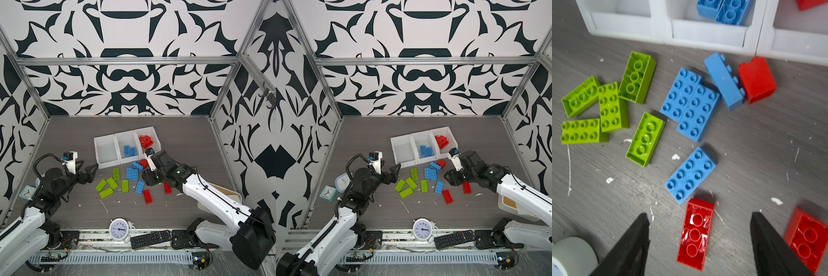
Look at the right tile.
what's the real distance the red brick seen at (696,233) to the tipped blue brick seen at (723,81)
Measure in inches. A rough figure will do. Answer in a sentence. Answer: A straight line from the red brick seen at (696,233) to the tipped blue brick seen at (723,81) would be 7 inches long.
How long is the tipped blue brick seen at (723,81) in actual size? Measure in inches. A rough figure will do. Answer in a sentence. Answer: The estimated length of the tipped blue brick seen at (723,81) is 3 inches.
